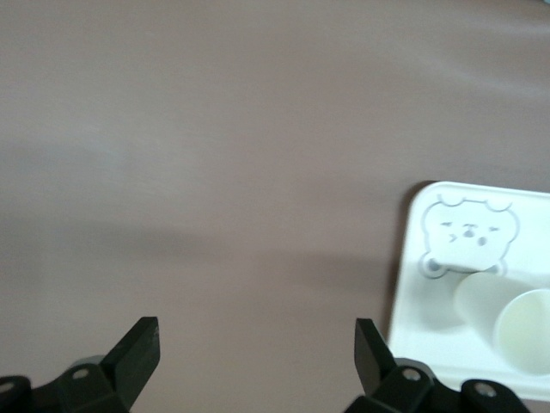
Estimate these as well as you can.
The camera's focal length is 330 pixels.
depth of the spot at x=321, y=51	0.33 metres
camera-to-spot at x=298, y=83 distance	0.33 metres
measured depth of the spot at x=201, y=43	0.33 metres
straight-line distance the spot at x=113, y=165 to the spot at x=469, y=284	0.38 metres
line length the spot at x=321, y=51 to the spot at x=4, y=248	0.39 metres
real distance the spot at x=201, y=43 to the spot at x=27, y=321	0.35 metres
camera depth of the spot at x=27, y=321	0.36 metres
